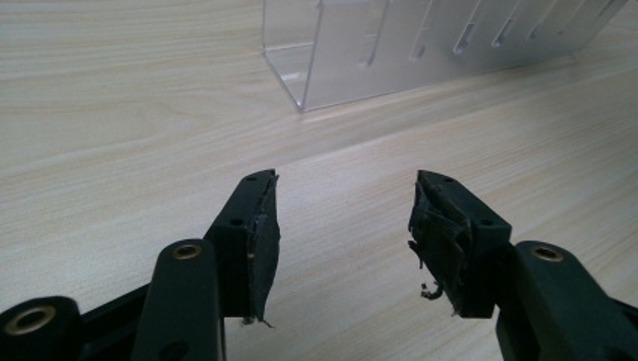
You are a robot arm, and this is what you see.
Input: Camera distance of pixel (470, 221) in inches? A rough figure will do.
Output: 3
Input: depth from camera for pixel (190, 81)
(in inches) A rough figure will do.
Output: 8
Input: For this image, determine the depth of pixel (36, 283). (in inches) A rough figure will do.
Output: 5
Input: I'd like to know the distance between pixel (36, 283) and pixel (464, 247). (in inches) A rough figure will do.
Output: 6
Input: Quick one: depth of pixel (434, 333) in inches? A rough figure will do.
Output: 6
